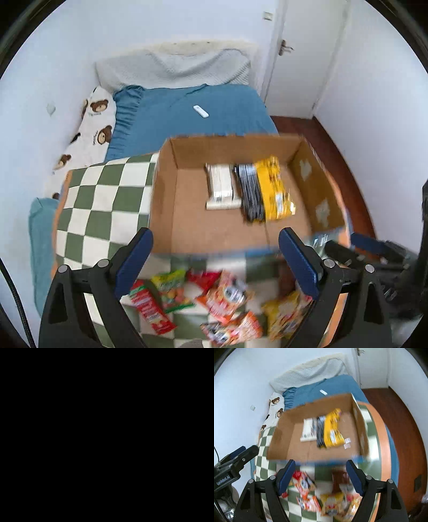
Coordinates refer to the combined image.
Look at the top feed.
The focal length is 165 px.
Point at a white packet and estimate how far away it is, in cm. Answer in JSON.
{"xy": [221, 187], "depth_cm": 36.1}
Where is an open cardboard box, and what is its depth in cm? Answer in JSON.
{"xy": [165, 193], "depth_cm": 32.1}
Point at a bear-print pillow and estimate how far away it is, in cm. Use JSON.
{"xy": [93, 128], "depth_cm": 89.4}
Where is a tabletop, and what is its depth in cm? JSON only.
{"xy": [101, 203], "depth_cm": 35.3}
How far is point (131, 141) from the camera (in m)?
0.954
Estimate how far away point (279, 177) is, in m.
0.358
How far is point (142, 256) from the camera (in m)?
0.091
